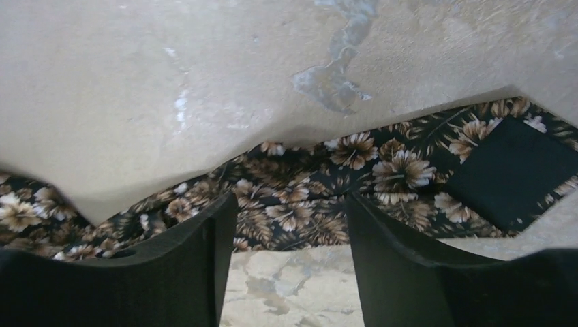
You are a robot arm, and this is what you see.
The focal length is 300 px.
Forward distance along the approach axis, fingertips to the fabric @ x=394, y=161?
0.012 m.
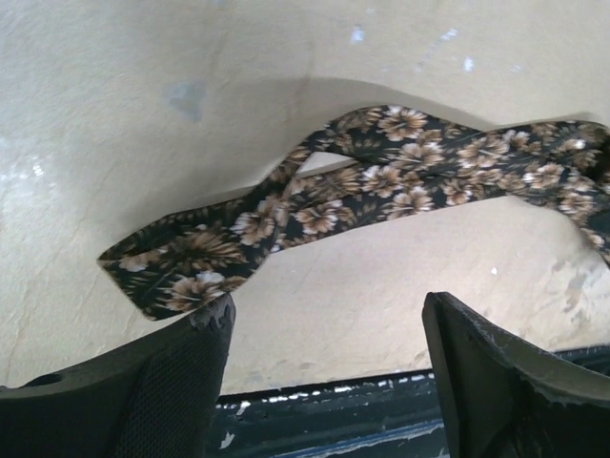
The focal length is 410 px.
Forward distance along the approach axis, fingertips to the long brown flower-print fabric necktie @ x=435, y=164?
0.106 m.
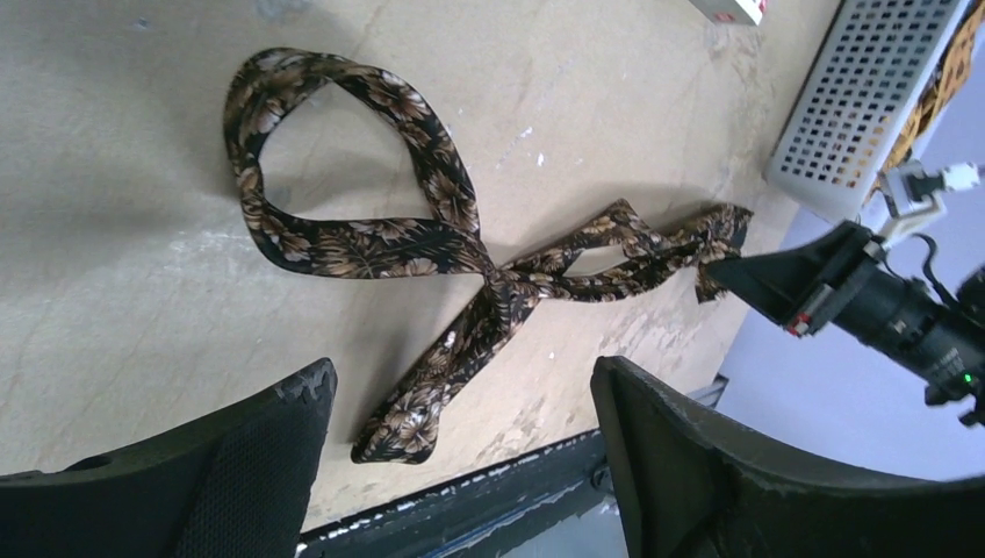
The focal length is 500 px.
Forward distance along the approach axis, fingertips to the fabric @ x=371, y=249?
0.060 m.
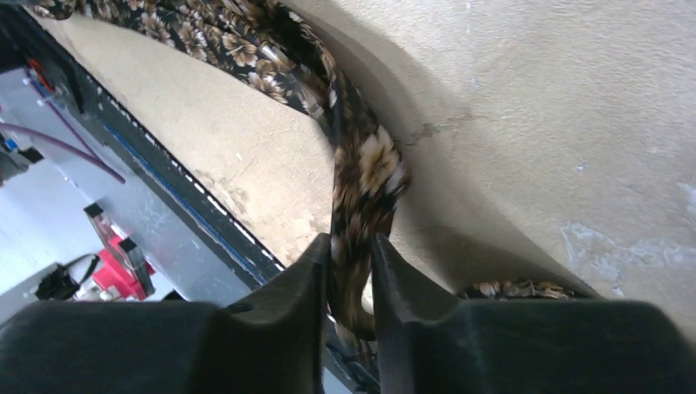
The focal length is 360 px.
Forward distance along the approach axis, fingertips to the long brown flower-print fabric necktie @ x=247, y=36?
0.086 m.
